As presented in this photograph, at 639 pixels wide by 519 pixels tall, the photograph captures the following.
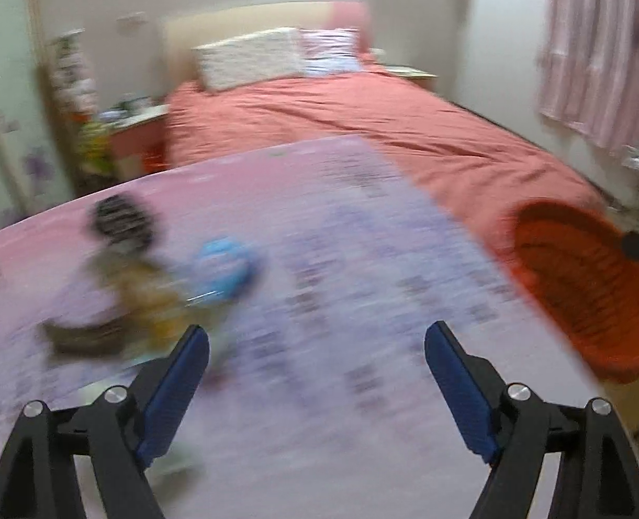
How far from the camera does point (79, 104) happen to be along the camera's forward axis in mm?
1410

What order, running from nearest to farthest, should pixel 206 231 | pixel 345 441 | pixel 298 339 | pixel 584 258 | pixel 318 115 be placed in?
pixel 345 441 < pixel 298 339 < pixel 206 231 < pixel 584 258 < pixel 318 115

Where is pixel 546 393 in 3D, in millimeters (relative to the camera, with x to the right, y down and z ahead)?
(163, 98, 175)

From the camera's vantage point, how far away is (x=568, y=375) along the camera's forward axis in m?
0.180

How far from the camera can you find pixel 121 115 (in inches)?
61.96

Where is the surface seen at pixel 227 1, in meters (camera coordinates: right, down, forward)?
(-0.611, -1.691, 1.551)

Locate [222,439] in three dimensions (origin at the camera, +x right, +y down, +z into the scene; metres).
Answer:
(-0.059, 0.111, 0.169)

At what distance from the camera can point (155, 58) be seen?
1.610 m

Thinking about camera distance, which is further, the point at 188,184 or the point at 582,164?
the point at 582,164

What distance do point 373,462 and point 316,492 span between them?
1.47 inches

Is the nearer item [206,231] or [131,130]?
[206,231]

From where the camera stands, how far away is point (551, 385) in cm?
17.8

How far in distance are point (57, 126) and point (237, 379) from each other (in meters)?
2.358

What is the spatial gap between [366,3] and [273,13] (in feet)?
2.558

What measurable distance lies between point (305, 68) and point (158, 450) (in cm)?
217.6

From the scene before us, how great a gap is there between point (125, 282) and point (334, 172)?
278 millimetres

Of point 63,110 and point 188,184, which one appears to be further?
point 63,110

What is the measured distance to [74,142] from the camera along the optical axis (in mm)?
1615

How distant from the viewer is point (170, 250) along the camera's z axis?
295 millimetres

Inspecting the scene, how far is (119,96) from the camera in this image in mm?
1655

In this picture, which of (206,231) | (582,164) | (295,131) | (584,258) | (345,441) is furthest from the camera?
(582,164)

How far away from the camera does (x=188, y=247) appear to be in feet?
0.979

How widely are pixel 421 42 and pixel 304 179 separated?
2756 millimetres
